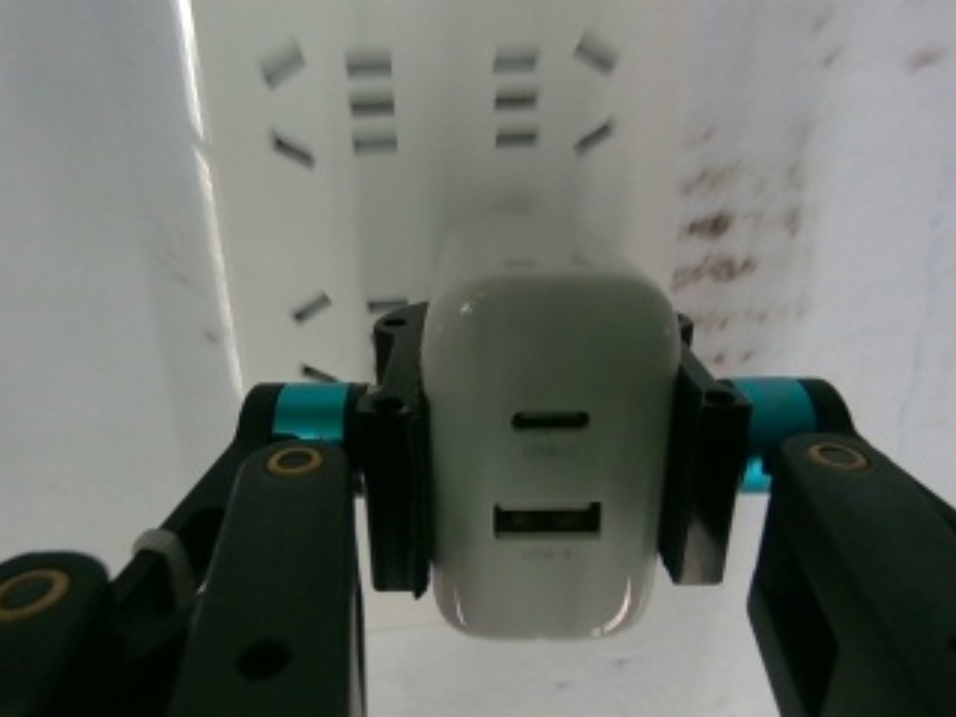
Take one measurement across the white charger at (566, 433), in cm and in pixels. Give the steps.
True size ≈ 3.1 cm
Endpoints: (432, 418), (664, 444)
Size in the image = √((664 − 432)² + (444 − 418)²) = 233 px
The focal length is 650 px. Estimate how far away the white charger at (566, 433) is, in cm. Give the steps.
Distance = focal length × true size ÷ size in the image = 650 × 3.1 ÷ 233 = 8.6 cm
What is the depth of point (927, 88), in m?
0.149
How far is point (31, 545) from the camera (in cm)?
16.2
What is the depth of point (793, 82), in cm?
14.5
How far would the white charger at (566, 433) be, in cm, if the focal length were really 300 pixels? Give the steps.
Distance = focal length × true size ÷ size in the image = 300 × 3.1 ÷ 233 = 4.0 cm
